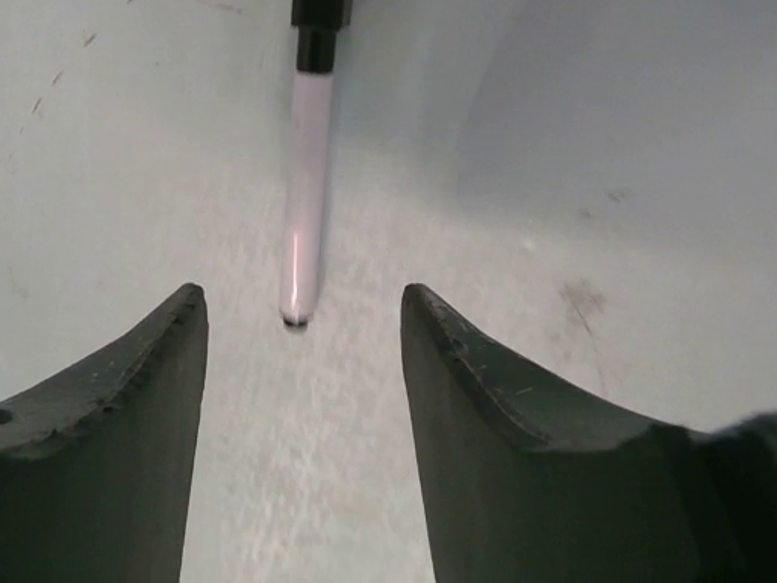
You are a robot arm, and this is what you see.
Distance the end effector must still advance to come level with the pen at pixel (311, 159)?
0.039 metres more.
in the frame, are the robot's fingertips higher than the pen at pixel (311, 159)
No.
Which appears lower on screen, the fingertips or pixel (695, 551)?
Pixel (695, 551) is lower in the image.
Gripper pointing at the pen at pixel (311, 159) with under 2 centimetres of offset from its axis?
yes
